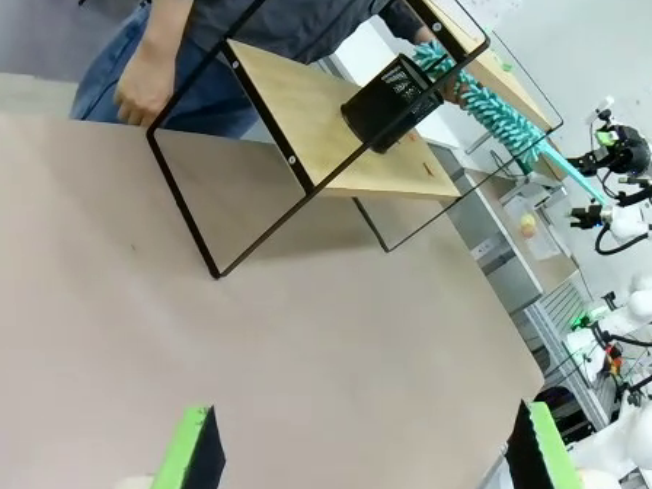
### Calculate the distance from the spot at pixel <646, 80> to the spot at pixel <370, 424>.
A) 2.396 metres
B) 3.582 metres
B

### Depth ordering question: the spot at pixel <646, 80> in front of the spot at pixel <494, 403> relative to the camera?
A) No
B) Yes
A

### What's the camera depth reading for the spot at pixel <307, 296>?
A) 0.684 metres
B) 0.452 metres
A

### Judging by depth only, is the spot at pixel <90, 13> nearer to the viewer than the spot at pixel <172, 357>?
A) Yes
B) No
B

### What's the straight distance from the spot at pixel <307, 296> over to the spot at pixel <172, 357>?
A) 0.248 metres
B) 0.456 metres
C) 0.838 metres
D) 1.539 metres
A

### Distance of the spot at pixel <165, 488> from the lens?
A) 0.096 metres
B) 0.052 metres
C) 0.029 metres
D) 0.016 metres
A

